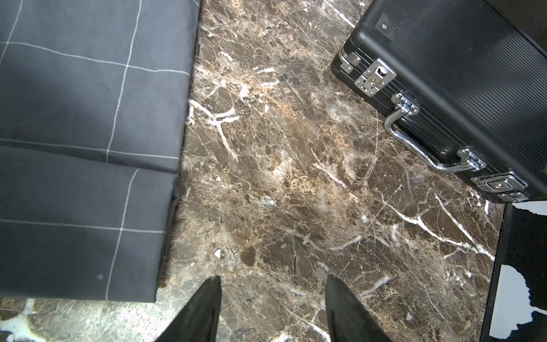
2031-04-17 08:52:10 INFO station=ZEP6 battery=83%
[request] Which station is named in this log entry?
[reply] The station is ZEP6.
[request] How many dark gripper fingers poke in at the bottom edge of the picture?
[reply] Two
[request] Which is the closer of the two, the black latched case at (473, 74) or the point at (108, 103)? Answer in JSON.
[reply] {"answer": "point at (108, 103)"}
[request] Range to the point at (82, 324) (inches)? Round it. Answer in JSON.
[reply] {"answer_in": 6}
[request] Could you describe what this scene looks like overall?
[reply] A brown, marble-patterned surface with pale veins fills the middle of the view. A dark grey cloth with light grid lines lies on the left, and a black case with silver metal fittings sits at the upper right. Part of a black-and-white patterned item shows at the lower right, and gripper fingers reach in from the bottom.
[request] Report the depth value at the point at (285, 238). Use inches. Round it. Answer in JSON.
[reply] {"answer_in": 8}
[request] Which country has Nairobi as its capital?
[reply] Kenya
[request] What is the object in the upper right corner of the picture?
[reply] It is a black case with a silver handle and metal latches.
